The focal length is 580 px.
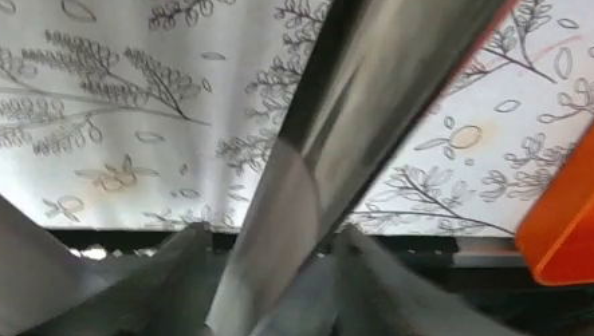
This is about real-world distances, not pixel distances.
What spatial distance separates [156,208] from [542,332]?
16.2 cm

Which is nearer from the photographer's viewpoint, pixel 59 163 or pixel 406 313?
pixel 406 313

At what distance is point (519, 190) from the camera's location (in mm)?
190

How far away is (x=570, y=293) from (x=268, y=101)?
6.42 inches

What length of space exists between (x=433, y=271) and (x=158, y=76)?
0.13 metres

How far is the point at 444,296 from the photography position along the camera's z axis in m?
0.10

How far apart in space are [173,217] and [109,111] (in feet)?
0.14

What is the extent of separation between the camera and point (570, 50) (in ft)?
0.49

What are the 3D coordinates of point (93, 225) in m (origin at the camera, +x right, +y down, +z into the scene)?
(-0.056, 0.016, 0.157)

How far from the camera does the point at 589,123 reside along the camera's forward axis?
0.567 feet

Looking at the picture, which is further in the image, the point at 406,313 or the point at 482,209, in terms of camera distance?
the point at 482,209

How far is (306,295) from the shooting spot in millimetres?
205

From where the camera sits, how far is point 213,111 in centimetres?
13.7

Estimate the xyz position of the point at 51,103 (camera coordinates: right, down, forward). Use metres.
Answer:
(-0.054, -0.014, 0.125)

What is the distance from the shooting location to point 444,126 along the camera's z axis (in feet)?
0.52

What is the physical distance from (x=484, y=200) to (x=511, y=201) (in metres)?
0.01

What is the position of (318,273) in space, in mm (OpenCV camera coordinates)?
(7, 36, 197)

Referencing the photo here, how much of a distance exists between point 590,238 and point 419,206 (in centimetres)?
8.1

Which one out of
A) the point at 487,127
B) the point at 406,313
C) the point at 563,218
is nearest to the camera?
the point at 406,313

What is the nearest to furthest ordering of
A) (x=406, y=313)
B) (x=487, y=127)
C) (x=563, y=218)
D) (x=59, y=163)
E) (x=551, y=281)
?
(x=406, y=313), (x=59, y=163), (x=487, y=127), (x=563, y=218), (x=551, y=281)

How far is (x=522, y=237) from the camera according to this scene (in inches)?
8.12

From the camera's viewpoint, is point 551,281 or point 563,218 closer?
point 563,218

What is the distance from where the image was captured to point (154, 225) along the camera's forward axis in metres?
0.16
